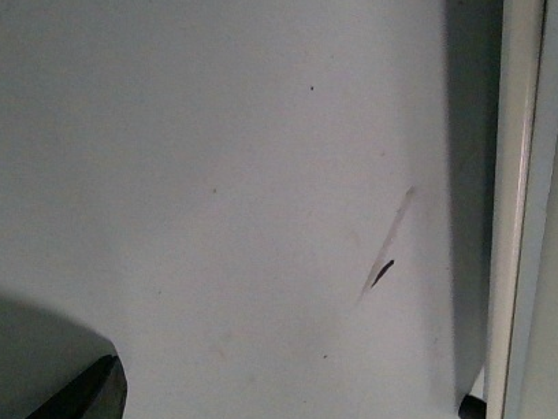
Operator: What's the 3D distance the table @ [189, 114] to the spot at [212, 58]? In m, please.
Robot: roughly 0.011 metres
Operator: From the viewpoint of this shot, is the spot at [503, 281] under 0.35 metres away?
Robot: yes
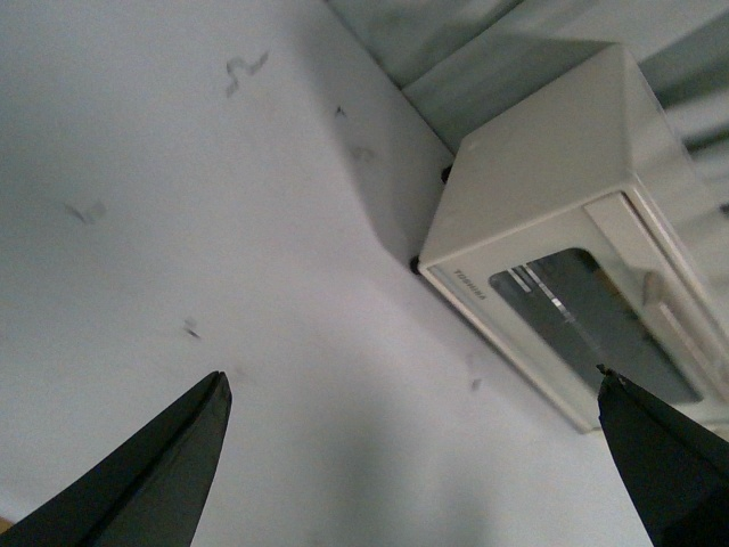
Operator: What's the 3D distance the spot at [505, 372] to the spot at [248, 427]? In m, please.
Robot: roughly 0.295 metres
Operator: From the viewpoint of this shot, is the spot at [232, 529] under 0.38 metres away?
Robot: yes
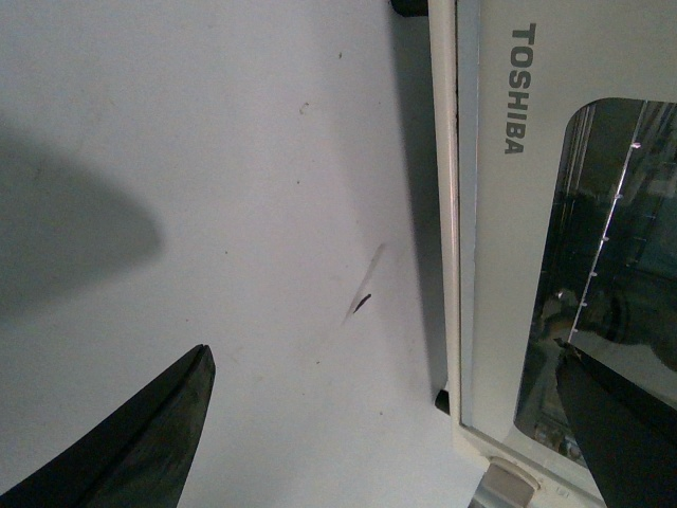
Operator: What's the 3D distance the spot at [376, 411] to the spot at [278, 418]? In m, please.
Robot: roughly 0.100 metres
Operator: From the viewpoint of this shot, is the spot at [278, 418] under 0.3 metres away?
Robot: yes
